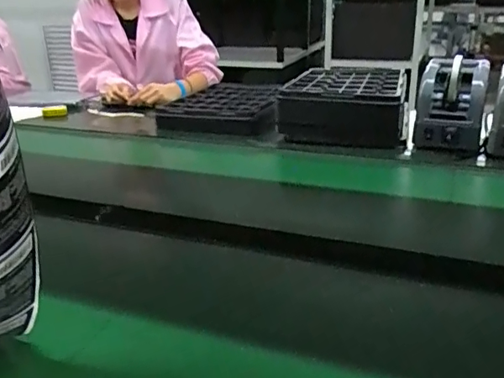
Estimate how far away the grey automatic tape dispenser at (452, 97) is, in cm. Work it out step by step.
Edges: (458, 55), (444, 149)
Real size ≈ 17.5 cm
Size in the image = √((458 − 444)² + (149 − 55)²) = 95 px
Focal length ≈ 500 px
Depth = focal length × real size / size in the image = 500 × 17.5 / 95 = 92.1 cm
